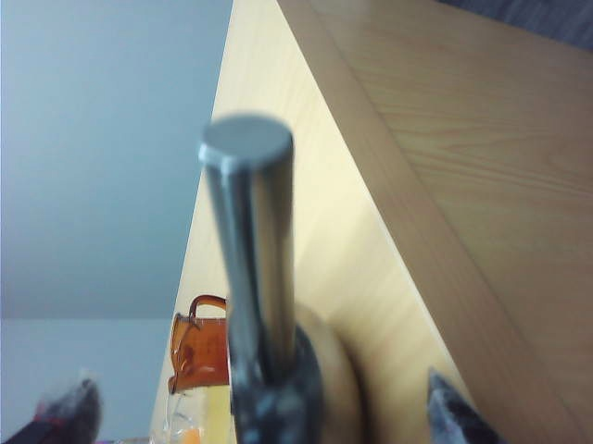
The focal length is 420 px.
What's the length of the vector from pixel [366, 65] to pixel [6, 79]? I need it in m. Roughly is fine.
The segment joining pixel [366, 65] and pixel [6, 79] has a length of 1.8 m.

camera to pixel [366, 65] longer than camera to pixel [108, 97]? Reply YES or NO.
NO

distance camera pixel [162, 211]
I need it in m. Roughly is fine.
The scene depth at pixel [162, 211] is 2.2 m.

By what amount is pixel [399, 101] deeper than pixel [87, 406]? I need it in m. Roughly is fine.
Compared with pixel [87, 406], pixel [399, 101] is farther from the lens by 0.2 m.

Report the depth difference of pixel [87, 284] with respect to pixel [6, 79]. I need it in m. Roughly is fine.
Depth-wise, pixel [87, 284] exceeds pixel [6, 79] by 0.9 m.

